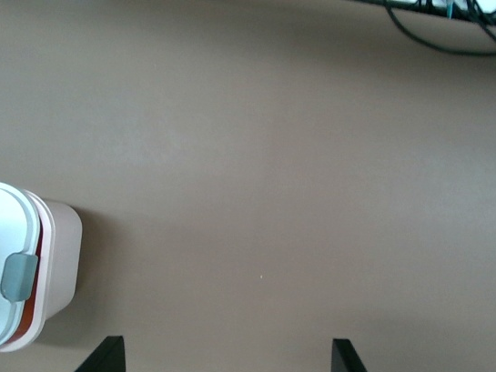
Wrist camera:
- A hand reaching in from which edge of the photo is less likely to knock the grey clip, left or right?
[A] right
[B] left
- [A] right
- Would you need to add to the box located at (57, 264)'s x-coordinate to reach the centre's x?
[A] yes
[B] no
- [A] yes
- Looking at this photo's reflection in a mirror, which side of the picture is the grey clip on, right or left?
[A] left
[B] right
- [B] right
